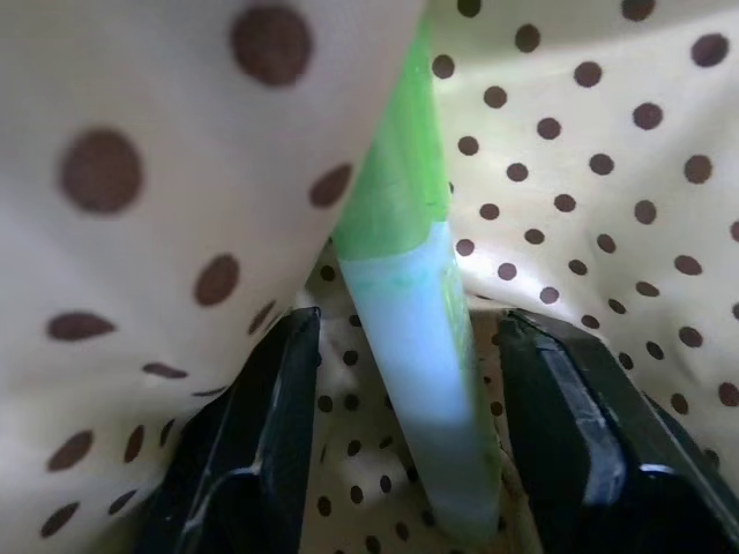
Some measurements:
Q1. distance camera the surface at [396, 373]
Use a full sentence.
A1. In this image, the depth of the surface at [396, 373] is roughly 9 centimeters.

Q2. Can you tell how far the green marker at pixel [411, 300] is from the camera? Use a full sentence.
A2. Relative to the camera, the green marker at pixel [411, 300] sits at a depth of 8 centimeters.

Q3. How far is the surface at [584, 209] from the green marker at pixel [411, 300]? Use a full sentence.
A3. The distance of the surface at [584, 209] from the green marker at pixel [411, 300] is about 4 centimeters.

